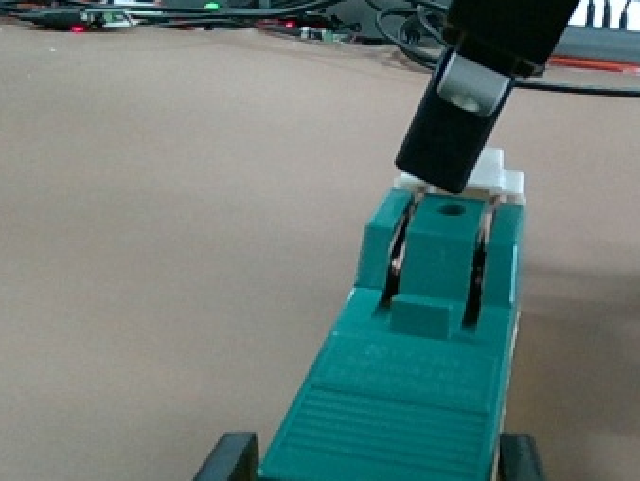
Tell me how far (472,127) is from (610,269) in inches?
4.45

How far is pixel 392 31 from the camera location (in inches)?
25.47

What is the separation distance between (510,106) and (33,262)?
31.7cm

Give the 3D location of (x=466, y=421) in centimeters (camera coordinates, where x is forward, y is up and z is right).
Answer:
(15.1, -3.8, 3.1)

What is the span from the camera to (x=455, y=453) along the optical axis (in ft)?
0.471

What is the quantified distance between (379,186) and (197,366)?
0.506 feet

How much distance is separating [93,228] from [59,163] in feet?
0.272

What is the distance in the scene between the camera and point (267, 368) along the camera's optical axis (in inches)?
8.78

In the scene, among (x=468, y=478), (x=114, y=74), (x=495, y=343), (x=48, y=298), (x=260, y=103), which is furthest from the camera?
(x=114, y=74)

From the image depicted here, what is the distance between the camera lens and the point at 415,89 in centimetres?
51.4

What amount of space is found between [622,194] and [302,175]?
158 mm

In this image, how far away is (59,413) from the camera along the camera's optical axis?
0.683ft

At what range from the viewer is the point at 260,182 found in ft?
1.171

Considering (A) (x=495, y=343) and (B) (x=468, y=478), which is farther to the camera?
(A) (x=495, y=343)

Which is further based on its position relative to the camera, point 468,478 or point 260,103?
point 260,103

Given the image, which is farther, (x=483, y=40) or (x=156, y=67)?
(x=156, y=67)

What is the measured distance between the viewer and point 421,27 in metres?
0.634

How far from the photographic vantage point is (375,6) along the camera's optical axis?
668mm

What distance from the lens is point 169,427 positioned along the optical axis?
0.201 m

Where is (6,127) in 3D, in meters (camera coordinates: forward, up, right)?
(0.436, 0.063, -0.171)

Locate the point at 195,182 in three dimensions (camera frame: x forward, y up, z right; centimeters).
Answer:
(35.7, 2.7, -5.7)

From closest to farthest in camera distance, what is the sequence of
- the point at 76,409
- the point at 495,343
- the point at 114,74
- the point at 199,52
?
the point at 495,343
the point at 76,409
the point at 114,74
the point at 199,52

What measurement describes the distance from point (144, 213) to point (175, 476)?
6.37 inches
